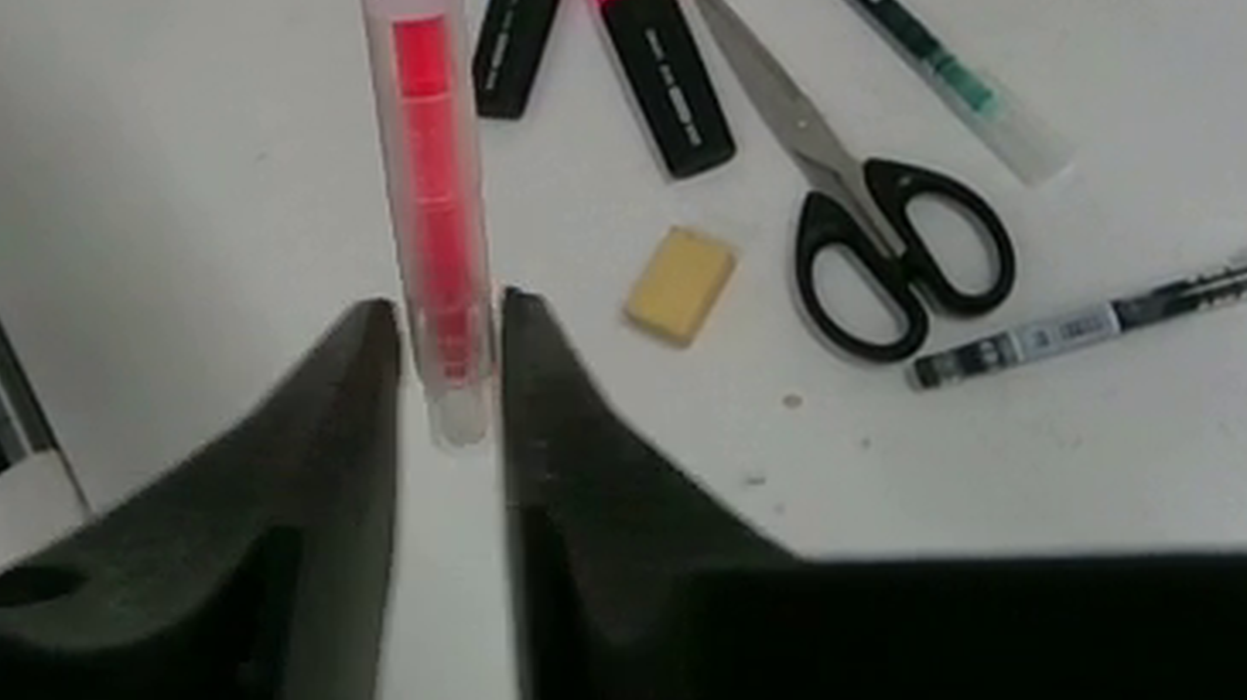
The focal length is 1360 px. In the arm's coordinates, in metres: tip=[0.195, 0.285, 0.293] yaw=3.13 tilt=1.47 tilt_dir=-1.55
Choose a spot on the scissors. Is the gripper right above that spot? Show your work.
Scissors: at (859, 203)
Where the gripper would land: (451, 327)
Gap right in the picture ≈ 0.048 m
Gap up in the picture ≈ 0.156 m
Picture right, in the arm's axes = (cos(yaw), sin(yaw)) = (cos(3.13), sin(3.13)) = (-1.000, 0.012)
Picture up, in the arm's axes = (-sin(yaw), cos(yaw)) = (-0.012, -1.000)
Move = gap right × picture right + gap up × picture up = 0.048 × (-1.000, 0.012) + 0.156 × (-0.012, -1.000) = (-0.050, -0.155) m
New position = tip + move = (0.195, 0.285) + (-0.050, -0.155) = (0.145, 0.130) m
Distance to move = √((-0.050)² + (-0.155)²) = 0.163 m
Lined up (within 0.02 m)? 0.163 ≥ 0.02, so no
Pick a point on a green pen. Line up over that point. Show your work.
Green pen: at (1026, 145)
Where the gripper would land: (451, 327)
Gap right in the picture ≈ 0.102 m
Gap up in the picture ≈ 0.169 m
Picture right, in the arm's axes = (cos(yaw), sin(yaw)) = (cos(3.13), sin(3.13)) = (-1.000, 0.012)
Picture up, in the arm's axes = (-sin(yaw), cos(yaw)) = (-0.012, -1.000)
Move = gap right × picture right + gap up × picture up = 0.102 × (-1.000, 0.012) + 0.169 × (-0.012, -1.000) = (-0.104, -0.168) m
New position = tip + move = (0.195, 0.285) + (-0.104, -0.168) = (0.091, 0.117) m
Distance to move = √((-0.104)² + (-0.168)²) = 0.198 m
Lined up before the move (within 0.02 m)? 0.198 ≥ 0.02, so no
